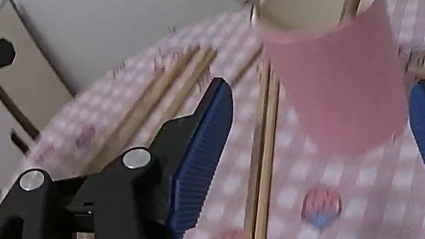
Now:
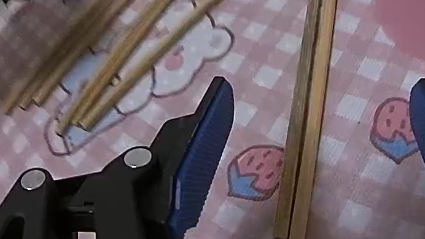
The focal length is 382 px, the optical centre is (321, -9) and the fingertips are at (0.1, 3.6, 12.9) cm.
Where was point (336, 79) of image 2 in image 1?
[277, 179]
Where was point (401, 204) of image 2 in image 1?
out of view
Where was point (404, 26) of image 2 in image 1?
[316, 135]
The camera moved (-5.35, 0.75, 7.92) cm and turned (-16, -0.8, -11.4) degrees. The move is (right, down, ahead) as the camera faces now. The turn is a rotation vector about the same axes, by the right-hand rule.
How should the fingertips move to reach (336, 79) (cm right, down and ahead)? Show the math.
Match in image 1: (277, 179)
Lens distortion: too large to triangulate
Depth ≈ 18.9 cm
Right of the camera ≈ 0.8 cm
Down from the camera ≈ 4.5 cm
Offset = (right, down, depth) - fingertips = (0.8, 4.5, 18.9) - (0.1, 3.6, 12.9) = (0.7, 0.9, 6.0) cm
Between the fingers? no
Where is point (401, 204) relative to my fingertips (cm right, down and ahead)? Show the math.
Match in image 1: out of view, so can't triangulate
Depth ≈ 13.8 cm
Right of the camera ≈ 3.4 cm
Down from the camera ≈ 8.8 cm
Offset = (right, down, depth) - fingertips = (3.4, 8.8, 13.8) - (0.1, 3.6, 12.9) = (3.3, 5.2, 0.9) cm
Between the fingers? no
